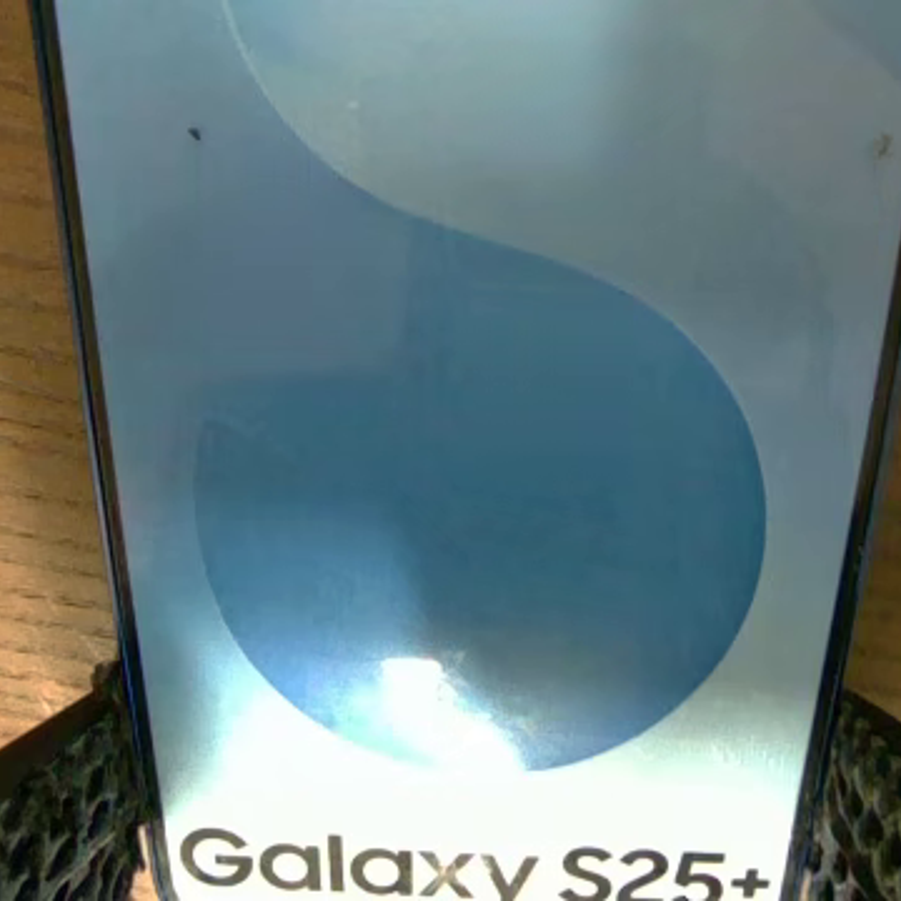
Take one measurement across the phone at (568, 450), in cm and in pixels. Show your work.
Real span ≈ 7.6 cm
Edges: (93, 450), (882, 450)
Span in the image = 882 - 93 = 789 px
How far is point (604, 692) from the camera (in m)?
0.084
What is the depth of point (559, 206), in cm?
7.0
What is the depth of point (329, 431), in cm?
7.7
